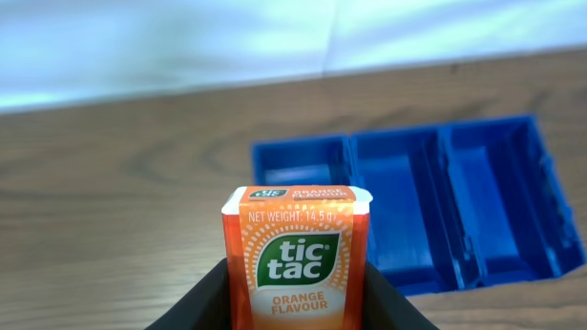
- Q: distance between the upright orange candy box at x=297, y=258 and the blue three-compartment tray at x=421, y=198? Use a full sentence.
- The segment joining the upright orange candy box at x=297, y=258 and the blue three-compartment tray at x=421, y=198 has a length of 32.8 cm.
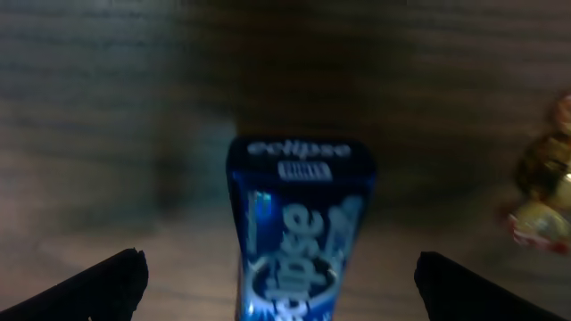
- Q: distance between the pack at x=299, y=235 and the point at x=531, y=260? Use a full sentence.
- The segment joining the pack at x=299, y=235 and the point at x=531, y=260 has a length of 11.7 cm.
